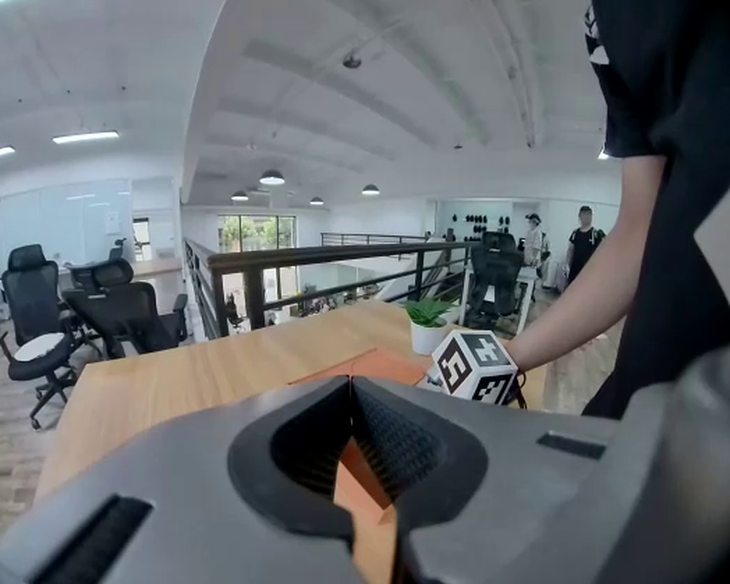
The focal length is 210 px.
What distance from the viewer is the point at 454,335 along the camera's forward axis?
0.820 ft

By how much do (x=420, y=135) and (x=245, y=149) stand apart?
429.8 centimetres

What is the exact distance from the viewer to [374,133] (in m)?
4.232

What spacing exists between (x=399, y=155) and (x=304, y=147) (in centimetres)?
275.4

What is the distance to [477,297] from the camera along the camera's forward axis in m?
2.097

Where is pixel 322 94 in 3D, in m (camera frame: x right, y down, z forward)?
(-0.710, -3.493, 2.768)

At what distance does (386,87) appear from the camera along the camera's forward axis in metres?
2.700

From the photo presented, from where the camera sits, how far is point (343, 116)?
350.2 centimetres

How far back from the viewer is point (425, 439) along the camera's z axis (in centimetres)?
6.0

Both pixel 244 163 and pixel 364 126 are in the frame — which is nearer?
pixel 364 126

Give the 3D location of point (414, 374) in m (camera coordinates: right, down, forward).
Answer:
(0.104, 0.172, 0.426)

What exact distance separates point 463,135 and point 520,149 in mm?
1637

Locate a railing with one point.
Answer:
(325, 266)

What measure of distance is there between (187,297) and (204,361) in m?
1.154

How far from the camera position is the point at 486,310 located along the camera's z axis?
201.0cm

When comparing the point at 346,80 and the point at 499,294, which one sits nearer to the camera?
the point at 499,294

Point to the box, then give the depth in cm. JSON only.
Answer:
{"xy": [374, 365], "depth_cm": 45.0}

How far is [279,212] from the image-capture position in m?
5.914

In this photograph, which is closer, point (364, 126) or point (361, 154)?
point (364, 126)
